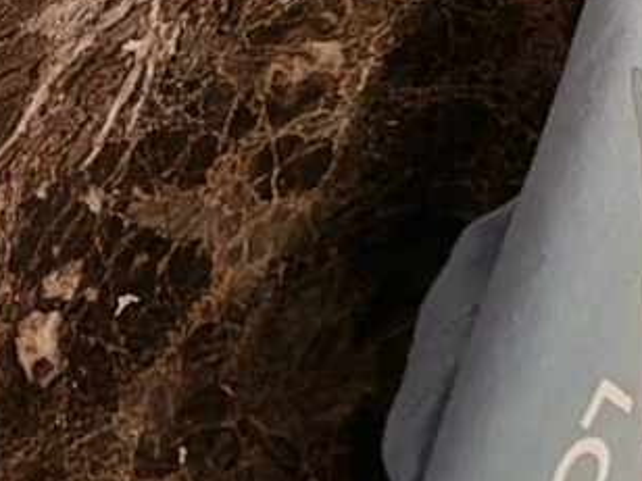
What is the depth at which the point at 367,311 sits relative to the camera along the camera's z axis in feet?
0.503

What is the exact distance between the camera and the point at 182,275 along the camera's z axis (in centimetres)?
15.6

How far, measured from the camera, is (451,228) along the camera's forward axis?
6.21 inches

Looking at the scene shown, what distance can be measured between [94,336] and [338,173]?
2.57 inches

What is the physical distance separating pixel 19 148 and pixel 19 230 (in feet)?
0.067

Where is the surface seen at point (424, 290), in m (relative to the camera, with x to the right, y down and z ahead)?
(0.022, 0.011, 0.154)

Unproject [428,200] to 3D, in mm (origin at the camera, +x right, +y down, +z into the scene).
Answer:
(24, -9, 159)

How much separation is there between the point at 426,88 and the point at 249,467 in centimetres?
9.5

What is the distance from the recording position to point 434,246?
6.17 inches

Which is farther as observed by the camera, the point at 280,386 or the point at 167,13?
the point at 167,13

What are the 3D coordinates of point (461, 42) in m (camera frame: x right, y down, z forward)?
(0.034, -0.049, 0.168)

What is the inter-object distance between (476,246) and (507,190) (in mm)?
19

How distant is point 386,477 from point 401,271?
0.147 feet

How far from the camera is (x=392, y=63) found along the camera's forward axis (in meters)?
0.167

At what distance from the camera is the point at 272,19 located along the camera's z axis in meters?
0.170

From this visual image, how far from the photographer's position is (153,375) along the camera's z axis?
151 mm

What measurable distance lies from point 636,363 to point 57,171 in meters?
0.131

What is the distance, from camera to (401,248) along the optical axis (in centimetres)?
15.6

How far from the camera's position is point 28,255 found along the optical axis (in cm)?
15.7
